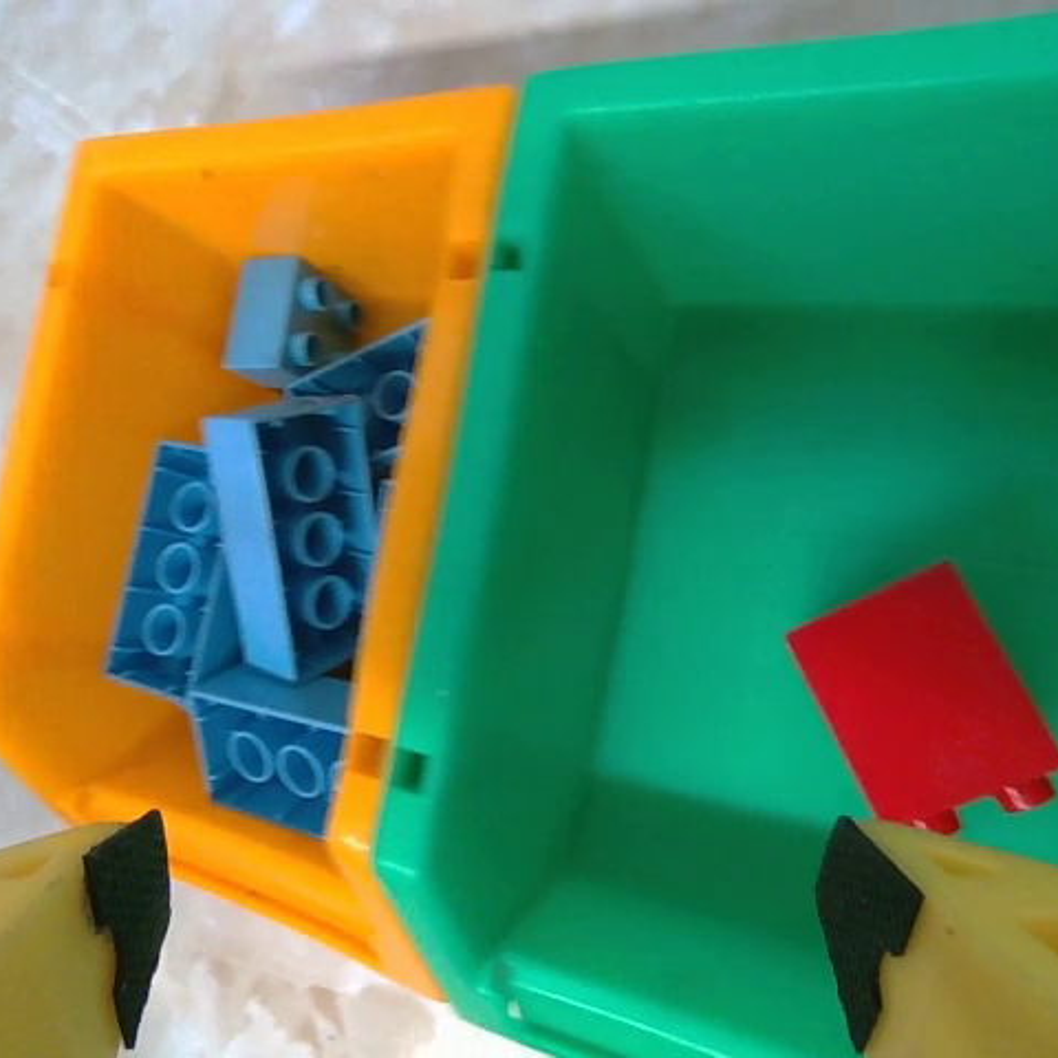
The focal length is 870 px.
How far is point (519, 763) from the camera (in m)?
0.17
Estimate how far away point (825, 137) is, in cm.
14.1
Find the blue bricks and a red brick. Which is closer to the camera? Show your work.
Blue bricks: pixel (274, 585), depth ≈ 19.7 cm
Red brick: pixel (922, 691), depth ≈ 15.0 cm
Depths: 15.0 < 19.7
Answer: red brick
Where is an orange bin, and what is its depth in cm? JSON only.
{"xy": [45, 552], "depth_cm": 20.7}
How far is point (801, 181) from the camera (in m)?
0.15
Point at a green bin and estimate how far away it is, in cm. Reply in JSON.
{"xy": [662, 135], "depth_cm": 14.9}
